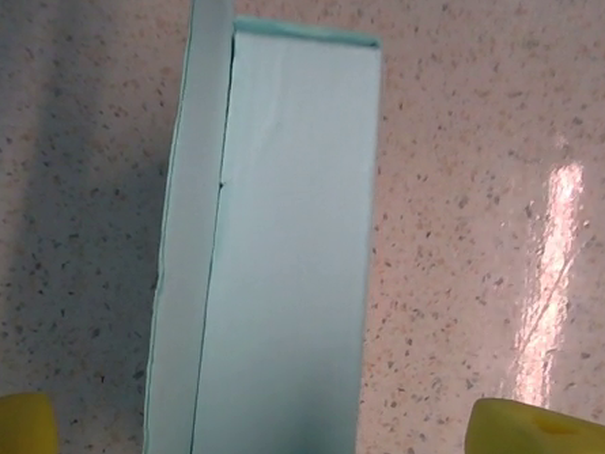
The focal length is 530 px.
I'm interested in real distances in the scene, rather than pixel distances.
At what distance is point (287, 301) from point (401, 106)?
148 mm

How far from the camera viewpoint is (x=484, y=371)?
0.755 ft

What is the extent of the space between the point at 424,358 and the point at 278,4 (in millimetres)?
176

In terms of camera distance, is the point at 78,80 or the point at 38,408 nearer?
the point at 38,408

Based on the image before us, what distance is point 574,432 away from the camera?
0.259ft

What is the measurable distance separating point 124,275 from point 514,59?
204 mm

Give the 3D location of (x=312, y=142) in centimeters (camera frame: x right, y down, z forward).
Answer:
(0.2, -2.1, 13.4)

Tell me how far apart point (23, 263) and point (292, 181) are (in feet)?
0.522

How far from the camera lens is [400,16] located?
255 mm

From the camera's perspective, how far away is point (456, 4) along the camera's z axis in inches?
10.10

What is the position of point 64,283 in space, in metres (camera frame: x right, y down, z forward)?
(-0.107, 0.025, 0.228)

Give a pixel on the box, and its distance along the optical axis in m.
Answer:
(280, 287), 0.128 m

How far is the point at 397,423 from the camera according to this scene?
0.225 m

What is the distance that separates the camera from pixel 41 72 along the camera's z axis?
9.57 inches

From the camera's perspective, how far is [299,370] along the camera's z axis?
0.126m

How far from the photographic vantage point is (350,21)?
254 mm

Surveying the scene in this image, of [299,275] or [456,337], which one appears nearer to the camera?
[299,275]

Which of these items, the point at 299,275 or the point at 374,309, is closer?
the point at 299,275
